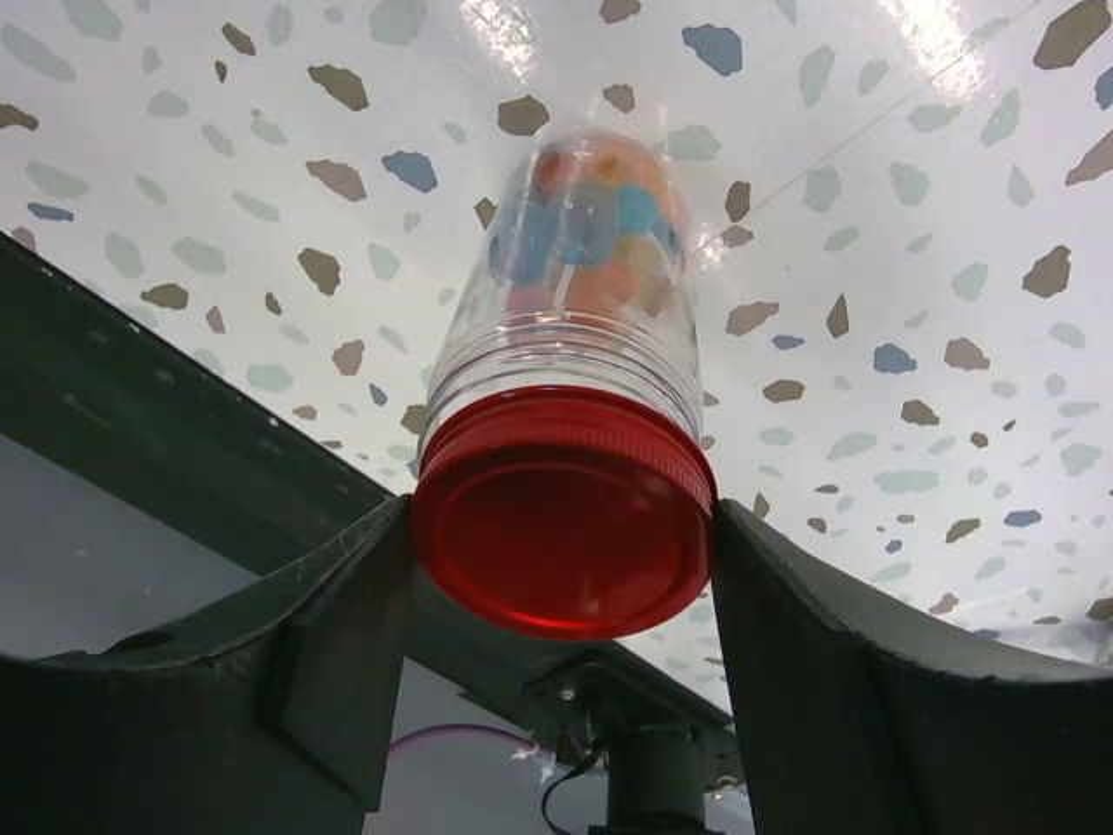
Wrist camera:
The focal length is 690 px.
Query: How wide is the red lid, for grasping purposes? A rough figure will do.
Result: 6 cm or so.
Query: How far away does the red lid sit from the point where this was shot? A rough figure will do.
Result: It's about 14 cm away.
